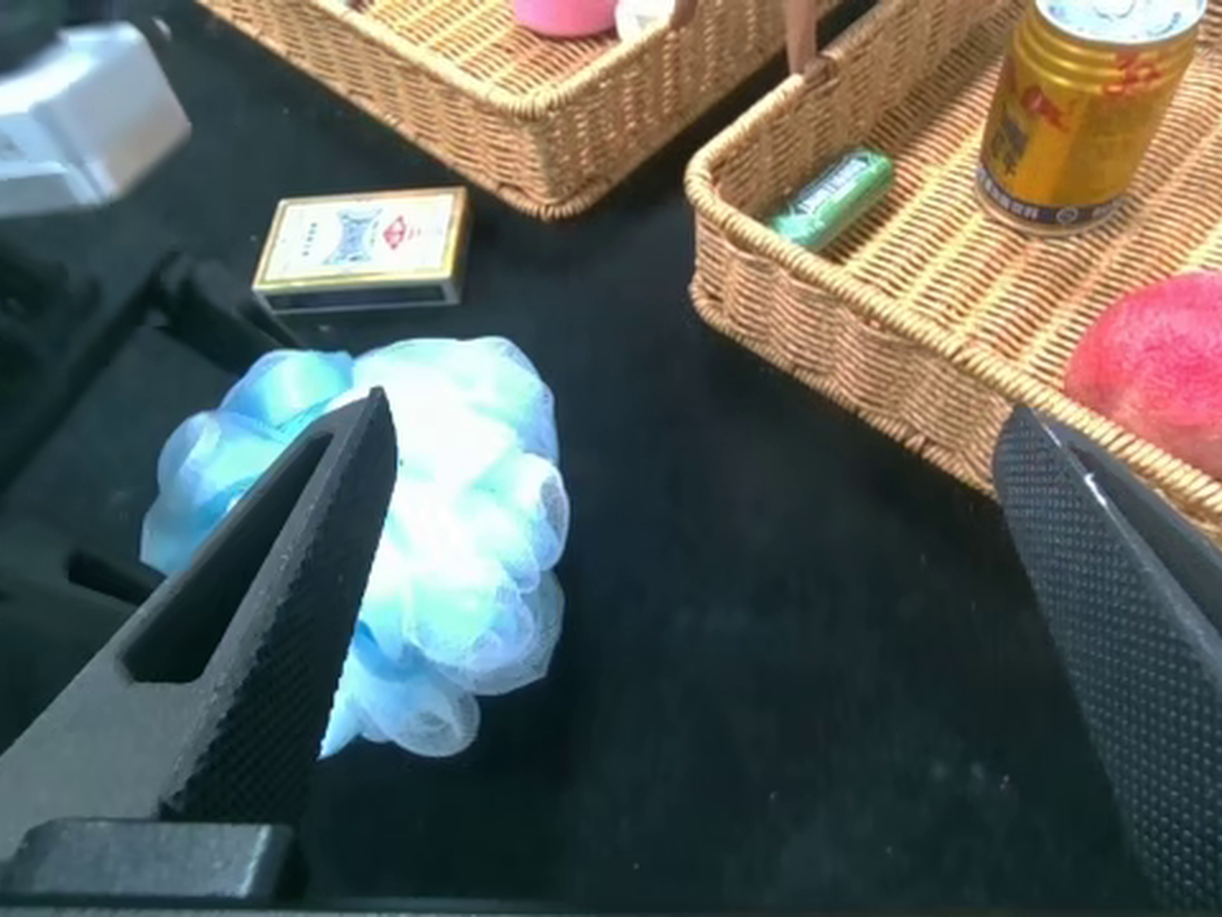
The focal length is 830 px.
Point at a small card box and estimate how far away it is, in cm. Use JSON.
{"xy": [362, 240], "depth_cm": 39.5}
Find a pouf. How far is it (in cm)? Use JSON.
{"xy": [462, 523], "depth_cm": 23.5}
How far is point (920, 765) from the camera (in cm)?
27.0
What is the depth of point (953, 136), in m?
0.413
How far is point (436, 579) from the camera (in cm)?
22.3
